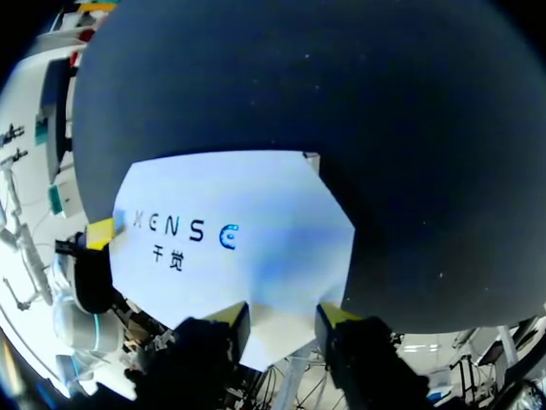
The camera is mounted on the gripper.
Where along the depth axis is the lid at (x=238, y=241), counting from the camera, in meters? 0.117 m
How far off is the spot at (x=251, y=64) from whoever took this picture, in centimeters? 14.3 cm
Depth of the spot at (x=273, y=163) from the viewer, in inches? 5.0 in
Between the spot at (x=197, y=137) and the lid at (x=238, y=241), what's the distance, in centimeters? 12.8 cm
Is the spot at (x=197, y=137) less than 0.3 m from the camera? yes
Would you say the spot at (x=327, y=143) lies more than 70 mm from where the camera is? yes
